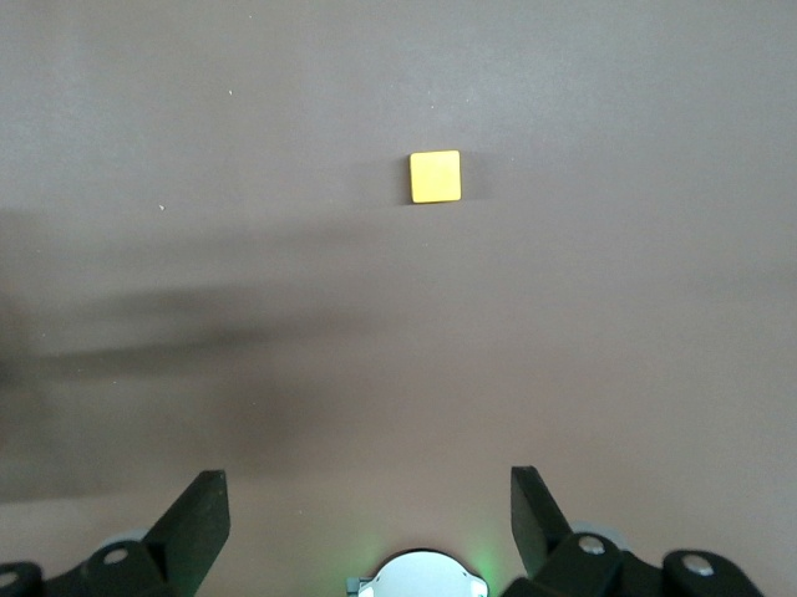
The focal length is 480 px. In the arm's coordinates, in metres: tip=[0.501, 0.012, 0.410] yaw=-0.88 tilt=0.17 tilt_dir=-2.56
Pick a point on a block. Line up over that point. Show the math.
Block: pixel (432, 168)
Where the gripper would land: (395, 252)
Gap right in the image ~ 0.041 m
Gap up in the image ~ 0.095 m
Image right, in the arm's axes = (cos(yaw), sin(yaw)) = (cos(-0.88), sin(-0.88)) = (0.637, -0.771)
Image up, in the arm's axes = (-sin(yaw), cos(yaw)) = (0.771, 0.637)
Move = gap right * image right + gap up * image up = 0.041 * (0.637, -0.771) + 0.095 * (0.771, 0.637) = (0.099, 0.029) m
Goal = tip + move = (0.501, 0.012) + (0.099, 0.029) = (0.600, 0.041) m
Distance to move = sqrt(0.099**2 + 0.029**2) = 0.103 m
Lined up to begin with (within 0.02 m)? 0.103 >= 0.02, so no
